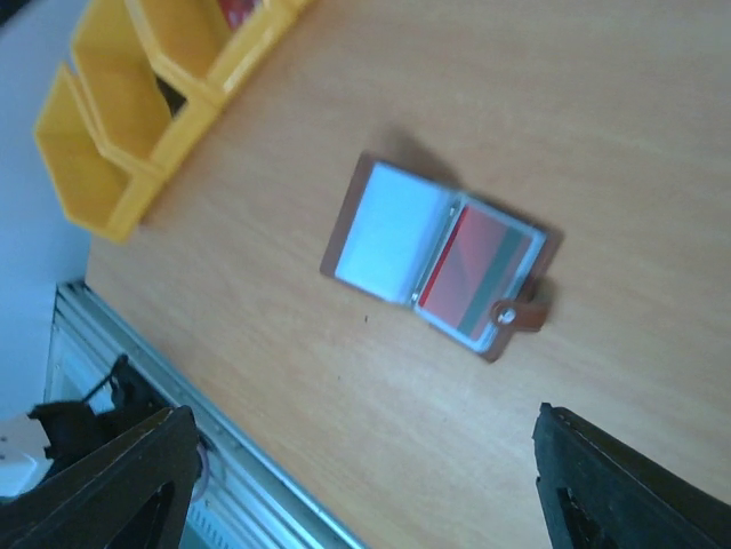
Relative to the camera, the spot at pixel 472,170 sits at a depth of 325 millimeters.
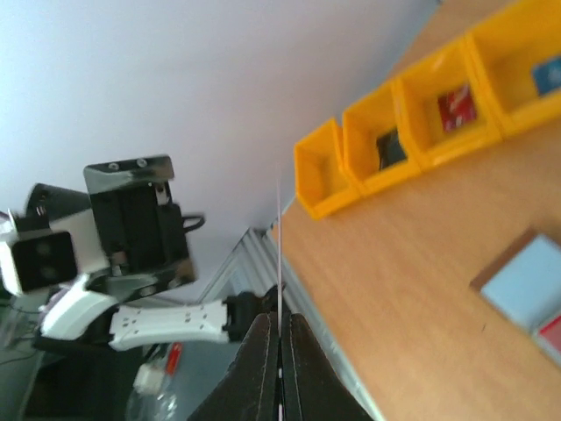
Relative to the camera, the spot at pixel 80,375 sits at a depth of 3628 millimeters.
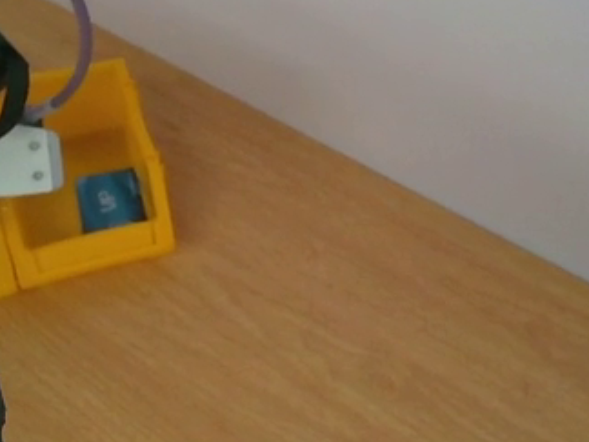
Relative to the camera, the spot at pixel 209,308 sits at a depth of 580 millimeters.
